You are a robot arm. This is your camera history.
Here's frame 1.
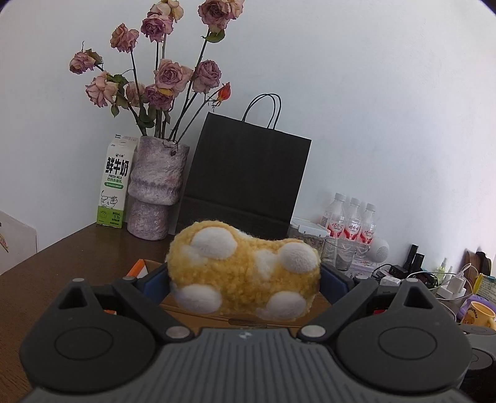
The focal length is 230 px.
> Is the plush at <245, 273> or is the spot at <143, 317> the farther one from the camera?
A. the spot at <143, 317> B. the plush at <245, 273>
B. the plush at <245, 273>
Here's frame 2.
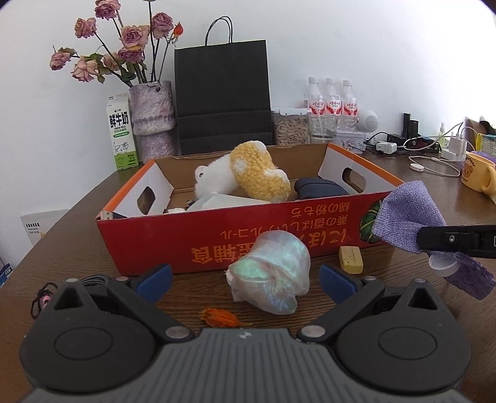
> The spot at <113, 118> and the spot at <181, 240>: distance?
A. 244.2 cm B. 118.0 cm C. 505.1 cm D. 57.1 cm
D. 57.1 cm
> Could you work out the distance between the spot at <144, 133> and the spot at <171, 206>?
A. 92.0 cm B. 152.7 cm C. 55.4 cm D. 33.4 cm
D. 33.4 cm
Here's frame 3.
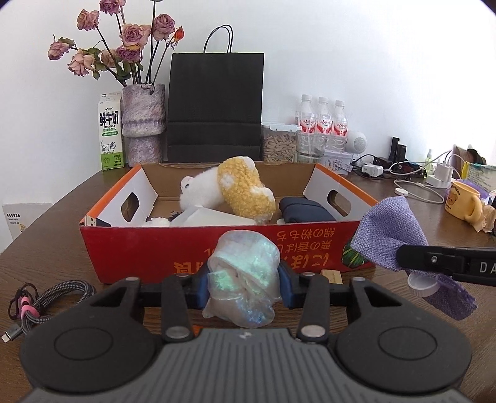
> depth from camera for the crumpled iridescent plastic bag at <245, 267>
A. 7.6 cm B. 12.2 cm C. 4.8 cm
B. 12.2 cm
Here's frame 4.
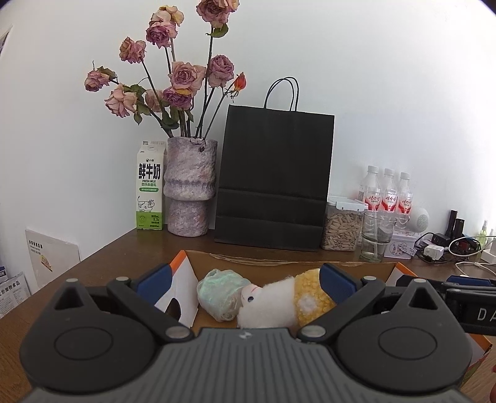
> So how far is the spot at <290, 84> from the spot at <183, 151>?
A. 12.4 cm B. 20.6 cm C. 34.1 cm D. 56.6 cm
C. 34.1 cm
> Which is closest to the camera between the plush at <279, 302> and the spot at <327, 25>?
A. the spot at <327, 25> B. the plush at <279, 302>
B. the plush at <279, 302>
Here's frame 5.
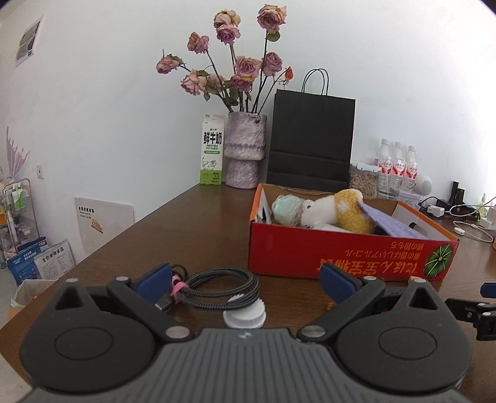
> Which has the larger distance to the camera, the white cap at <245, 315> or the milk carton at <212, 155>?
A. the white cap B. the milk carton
B. the milk carton
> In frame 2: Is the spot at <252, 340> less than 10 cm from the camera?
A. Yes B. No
A. Yes
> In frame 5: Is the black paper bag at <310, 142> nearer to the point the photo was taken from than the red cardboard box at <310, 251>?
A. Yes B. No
B. No
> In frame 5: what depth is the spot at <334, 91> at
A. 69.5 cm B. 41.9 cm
A. 69.5 cm
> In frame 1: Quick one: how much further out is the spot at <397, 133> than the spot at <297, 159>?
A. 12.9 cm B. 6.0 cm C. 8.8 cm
A. 12.9 cm
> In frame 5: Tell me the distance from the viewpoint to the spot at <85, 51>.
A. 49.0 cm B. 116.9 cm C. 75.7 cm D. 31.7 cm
C. 75.7 cm
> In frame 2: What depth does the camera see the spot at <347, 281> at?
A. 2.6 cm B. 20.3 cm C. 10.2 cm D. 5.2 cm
C. 10.2 cm
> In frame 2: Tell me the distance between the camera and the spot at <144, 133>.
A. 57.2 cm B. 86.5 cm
A. 57.2 cm
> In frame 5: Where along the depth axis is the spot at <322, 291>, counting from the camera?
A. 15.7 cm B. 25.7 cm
B. 25.7 cm
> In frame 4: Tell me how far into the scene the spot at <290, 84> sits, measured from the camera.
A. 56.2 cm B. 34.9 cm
A. 56.2 cm
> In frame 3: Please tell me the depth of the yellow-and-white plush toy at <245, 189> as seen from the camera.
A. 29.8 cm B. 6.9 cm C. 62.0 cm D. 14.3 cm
A. 29.8 cm
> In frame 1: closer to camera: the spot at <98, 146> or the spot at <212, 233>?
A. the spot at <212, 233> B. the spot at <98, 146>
A. the spot at <212, 233>
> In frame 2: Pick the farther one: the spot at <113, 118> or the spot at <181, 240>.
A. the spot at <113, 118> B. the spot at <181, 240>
A. the spot at <113, 118>
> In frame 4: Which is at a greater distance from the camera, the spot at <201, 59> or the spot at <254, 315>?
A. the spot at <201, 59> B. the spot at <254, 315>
A. the spot at <201, 59>
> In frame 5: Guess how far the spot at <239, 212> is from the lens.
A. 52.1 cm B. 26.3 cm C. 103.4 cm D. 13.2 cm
A. 52.1 cm
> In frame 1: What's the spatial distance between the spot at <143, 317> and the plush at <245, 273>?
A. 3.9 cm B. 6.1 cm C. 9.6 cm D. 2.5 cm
B. 6.1 cm
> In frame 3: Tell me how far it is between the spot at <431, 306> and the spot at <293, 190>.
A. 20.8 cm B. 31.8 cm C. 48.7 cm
B. 31.8 cm
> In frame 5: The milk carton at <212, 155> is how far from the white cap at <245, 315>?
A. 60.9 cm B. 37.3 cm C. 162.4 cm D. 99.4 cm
A. 60.9 cm
